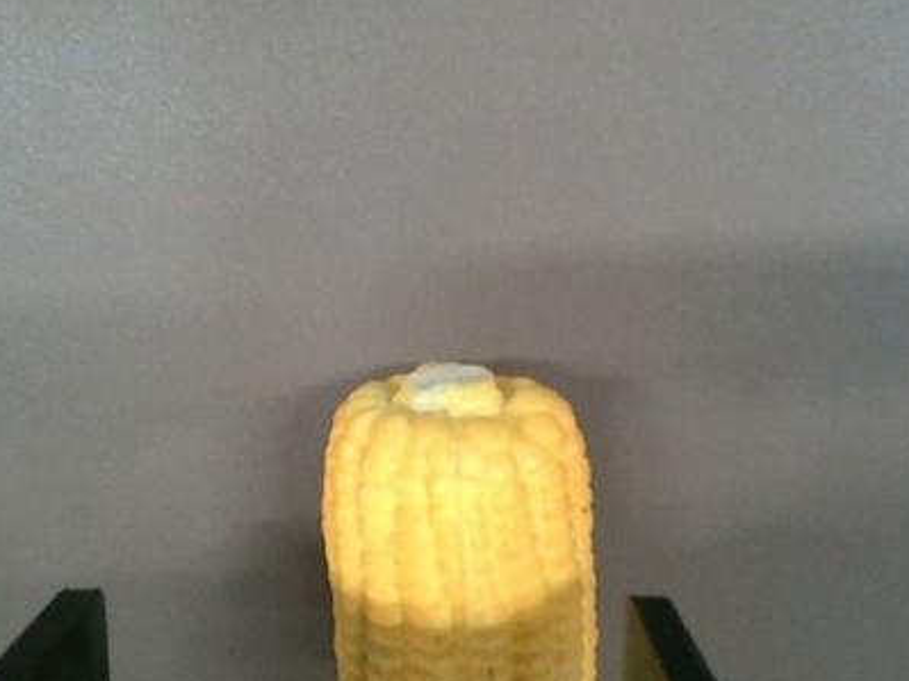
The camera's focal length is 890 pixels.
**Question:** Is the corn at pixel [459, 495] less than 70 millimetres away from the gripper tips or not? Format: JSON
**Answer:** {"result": true}

